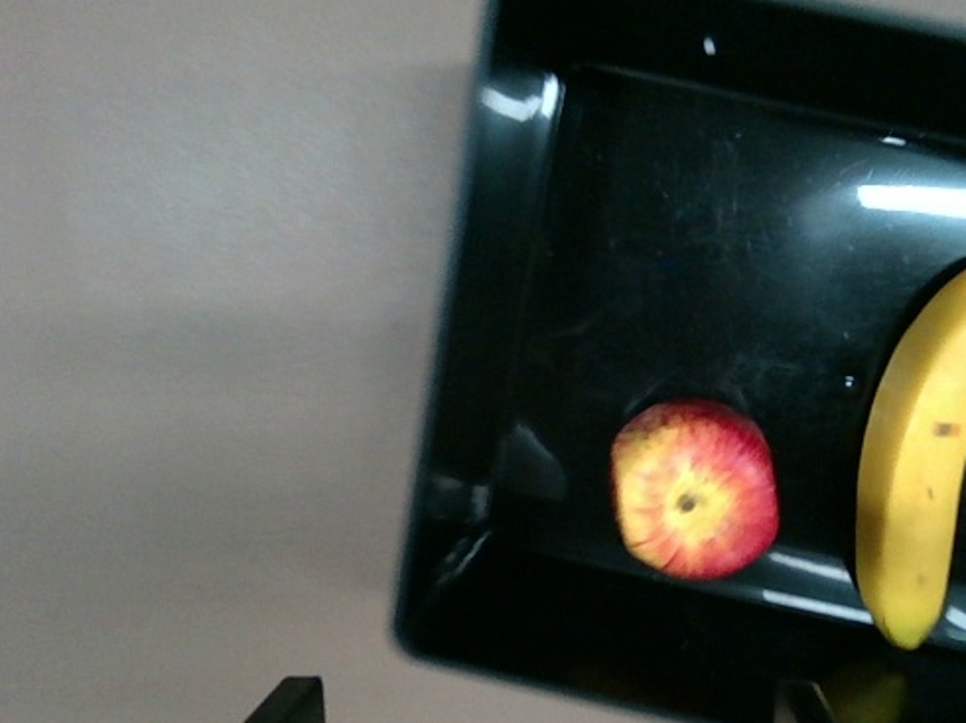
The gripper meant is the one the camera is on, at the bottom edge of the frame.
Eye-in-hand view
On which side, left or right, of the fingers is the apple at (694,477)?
right
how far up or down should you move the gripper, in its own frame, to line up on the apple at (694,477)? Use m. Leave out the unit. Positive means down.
-0.034
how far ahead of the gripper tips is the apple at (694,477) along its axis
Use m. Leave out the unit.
0.128
